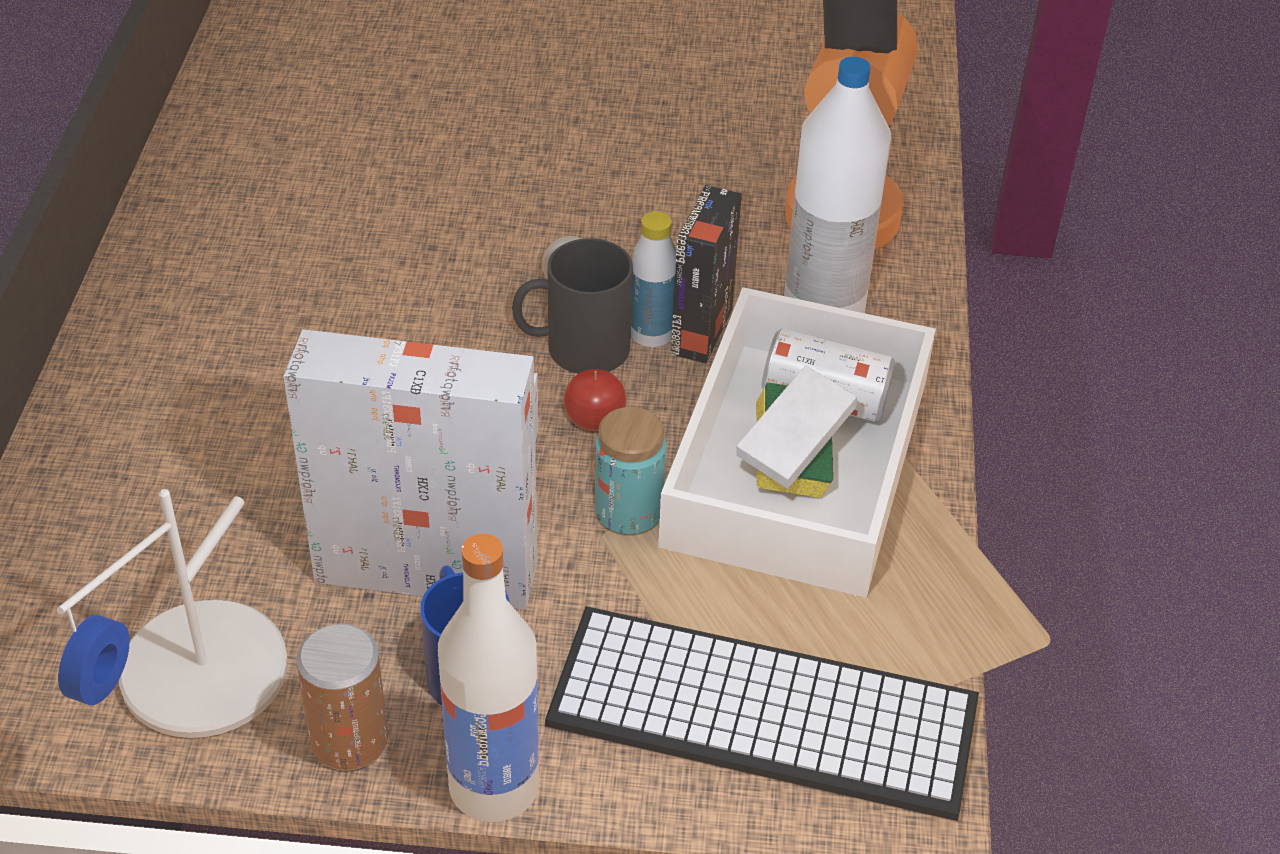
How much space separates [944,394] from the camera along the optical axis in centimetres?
192.9

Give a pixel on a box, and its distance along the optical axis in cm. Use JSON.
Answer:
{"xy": [412, 459], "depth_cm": 159.4}

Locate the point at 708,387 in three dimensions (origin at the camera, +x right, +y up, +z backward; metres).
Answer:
(0.066, 0.038, -1.819)

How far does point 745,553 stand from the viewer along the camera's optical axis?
1744 millimetres

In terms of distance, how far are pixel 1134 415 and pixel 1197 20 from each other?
1263 mm

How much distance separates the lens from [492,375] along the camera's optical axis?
1.55 meters

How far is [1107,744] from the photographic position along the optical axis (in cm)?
272.6

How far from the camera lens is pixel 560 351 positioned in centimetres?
192.7

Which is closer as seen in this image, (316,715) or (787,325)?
(316,715)

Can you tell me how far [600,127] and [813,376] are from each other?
22.56 inches

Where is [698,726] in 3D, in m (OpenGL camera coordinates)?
(0.050, -0.256, -1.611)

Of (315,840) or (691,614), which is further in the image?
(315,840)

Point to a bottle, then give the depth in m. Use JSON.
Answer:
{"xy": [489, 693], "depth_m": 1.433}

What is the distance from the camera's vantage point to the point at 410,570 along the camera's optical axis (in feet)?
5.58

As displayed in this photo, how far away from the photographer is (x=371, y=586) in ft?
5.66

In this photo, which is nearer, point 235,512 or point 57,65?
point 235,512

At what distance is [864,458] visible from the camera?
1858 millimetres

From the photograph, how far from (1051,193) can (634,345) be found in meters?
1.63

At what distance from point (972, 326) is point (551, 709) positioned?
74.80 inches
